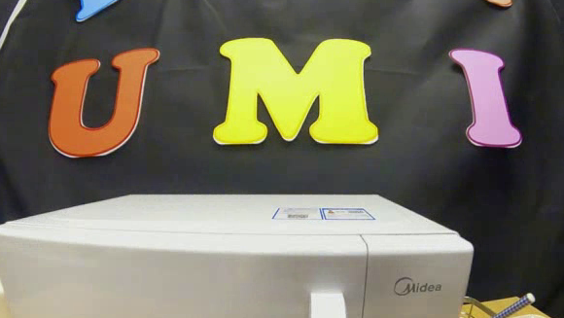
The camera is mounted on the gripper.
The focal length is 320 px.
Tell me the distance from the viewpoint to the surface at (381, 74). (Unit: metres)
roughly 0.672 metres

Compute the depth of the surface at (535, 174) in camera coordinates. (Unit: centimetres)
roughly 58.5 centimetres

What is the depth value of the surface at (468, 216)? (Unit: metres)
roughly 0.610 metres

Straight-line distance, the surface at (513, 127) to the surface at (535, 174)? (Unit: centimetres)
roughly 14.3 centimetres

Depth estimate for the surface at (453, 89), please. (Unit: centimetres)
roughly 65.6 centimetres

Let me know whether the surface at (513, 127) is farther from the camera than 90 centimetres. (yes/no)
no

